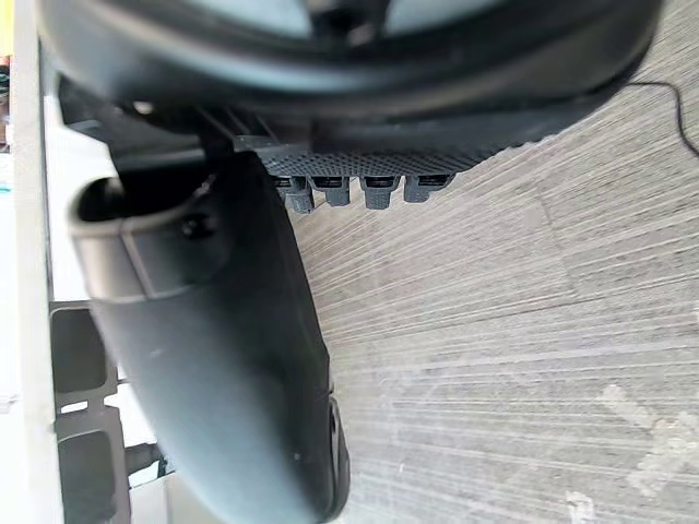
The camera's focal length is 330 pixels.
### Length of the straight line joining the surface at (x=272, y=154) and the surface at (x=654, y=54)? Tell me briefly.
Roughly 62.5 centimeters.

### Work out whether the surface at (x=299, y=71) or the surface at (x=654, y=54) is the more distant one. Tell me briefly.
The surface at (x=654, y=54) is deeper.

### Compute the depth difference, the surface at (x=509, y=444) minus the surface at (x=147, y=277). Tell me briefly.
60.9 centimeters.

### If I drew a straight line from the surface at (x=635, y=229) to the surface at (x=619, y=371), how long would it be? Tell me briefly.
Roughly 22.4 centimeters.

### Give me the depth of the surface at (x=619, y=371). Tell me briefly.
The surface at (x=619, y=371) sits about 51.7 centimeters away.

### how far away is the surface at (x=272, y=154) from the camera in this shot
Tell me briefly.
Close to 7.3 centimeters.

